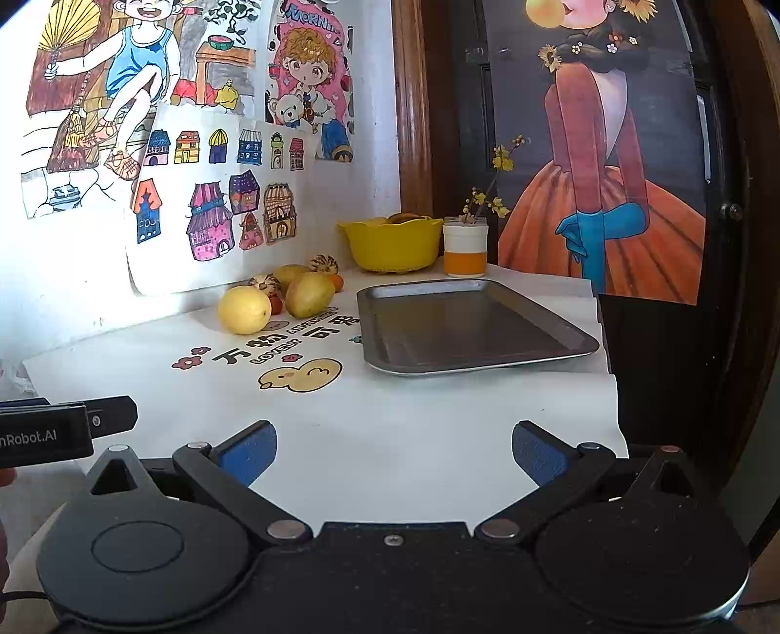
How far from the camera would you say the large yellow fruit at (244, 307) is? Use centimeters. 36.8cm
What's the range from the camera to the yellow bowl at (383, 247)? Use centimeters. 64.2cm
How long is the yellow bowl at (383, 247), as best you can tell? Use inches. 6.7in
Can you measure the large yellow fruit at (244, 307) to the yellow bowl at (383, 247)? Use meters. 0.334m
